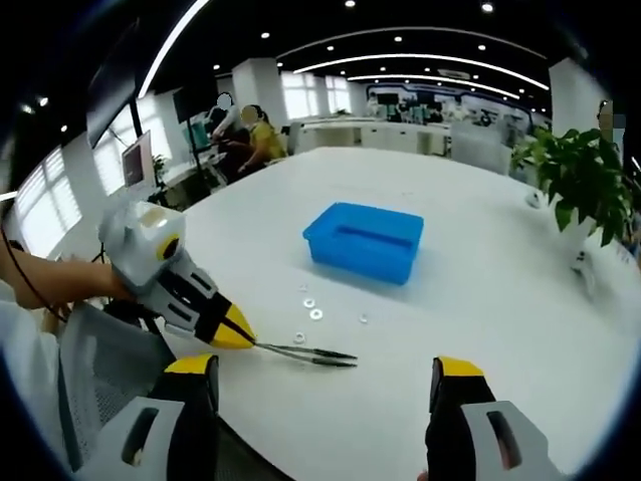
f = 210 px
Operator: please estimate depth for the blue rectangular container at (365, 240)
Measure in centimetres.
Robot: Around 37.3 centimetres.
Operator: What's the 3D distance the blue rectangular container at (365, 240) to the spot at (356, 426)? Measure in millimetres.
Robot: Around 294 millimetres.
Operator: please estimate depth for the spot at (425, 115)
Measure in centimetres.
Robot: Around 396.5 centimetres.
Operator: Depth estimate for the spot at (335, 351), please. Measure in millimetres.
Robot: Around 214 millimetres.
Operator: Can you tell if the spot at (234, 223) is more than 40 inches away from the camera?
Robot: No.
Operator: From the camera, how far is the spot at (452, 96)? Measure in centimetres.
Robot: Around 334.9 centimetres.
